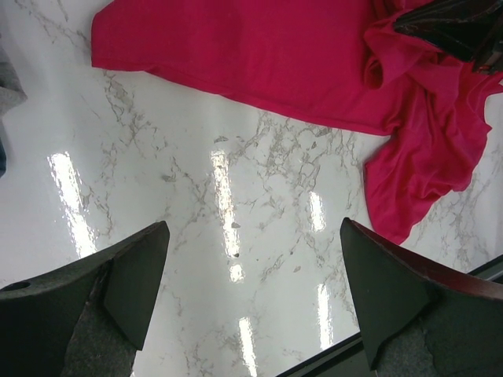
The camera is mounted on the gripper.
Input: What's the distance from the claw tips to the red cloth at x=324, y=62? Roughly is fine. Say it as you would aloud.
Output: twenty-six centimetres
